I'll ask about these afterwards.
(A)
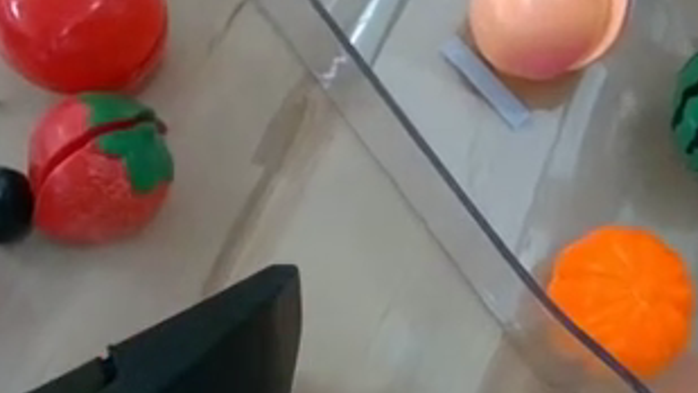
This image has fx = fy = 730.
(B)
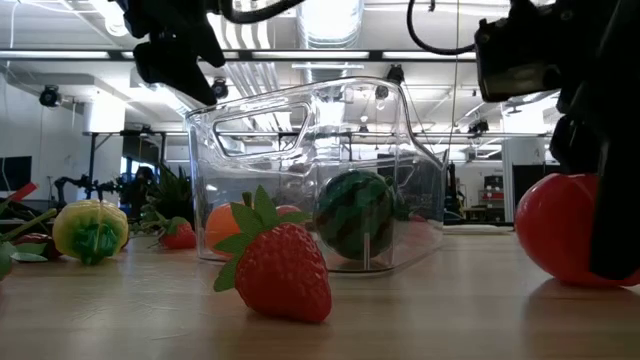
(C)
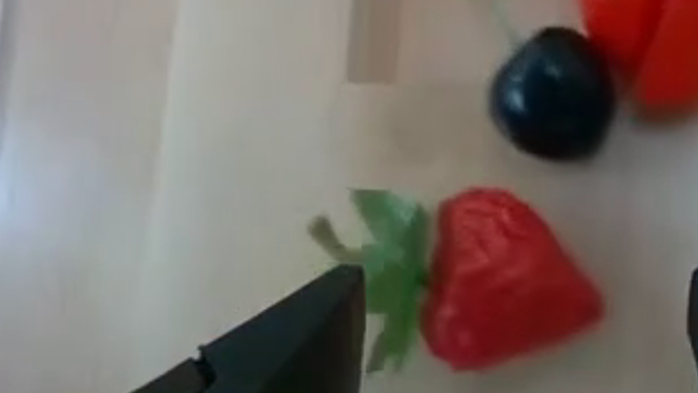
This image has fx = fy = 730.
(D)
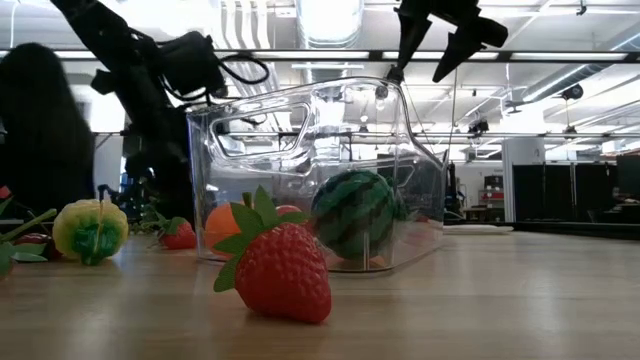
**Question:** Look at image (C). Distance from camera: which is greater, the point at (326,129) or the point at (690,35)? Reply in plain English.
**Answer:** Of the pair the point at (326,129) and the point at (690,35), the one farther out is the point at (326,129).

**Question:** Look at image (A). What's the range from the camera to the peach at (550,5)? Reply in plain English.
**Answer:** By my estimate, the peach at (550,5) is 9.9 in from the camera.

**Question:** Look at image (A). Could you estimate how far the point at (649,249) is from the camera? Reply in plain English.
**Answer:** From where the picture was taken, the point at (649,249) is about 9.3 in away.

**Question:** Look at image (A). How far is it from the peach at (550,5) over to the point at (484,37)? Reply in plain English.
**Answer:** The vector from the peach at (550,5) to the point at (484,37) has a length of 1.1 in.

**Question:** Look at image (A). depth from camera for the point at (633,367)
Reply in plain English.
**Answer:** The estimated depth of the point at (633,367) from the camera is 9.0 in.

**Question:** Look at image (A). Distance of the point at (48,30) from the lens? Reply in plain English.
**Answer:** The estimated depth of the point at (48,30) from the camera is 9.6 in.

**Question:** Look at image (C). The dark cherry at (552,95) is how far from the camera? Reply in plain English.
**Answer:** The image puts the dark cherry at (552,95) at a depth of 4.9 in.

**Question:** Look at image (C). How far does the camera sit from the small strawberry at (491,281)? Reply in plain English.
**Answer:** The range from the camera to the small strawberry at (491,281) is 4.8 in.

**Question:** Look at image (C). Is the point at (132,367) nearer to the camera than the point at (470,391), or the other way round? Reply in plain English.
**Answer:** Of the point at (470,391) and the point at (132,367), the camera is closer to the point at (470,391).

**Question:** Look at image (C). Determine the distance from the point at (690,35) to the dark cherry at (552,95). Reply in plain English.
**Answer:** distance from the point at (690,35) to the dark cherry at (552,95) is roughly 1.0 in

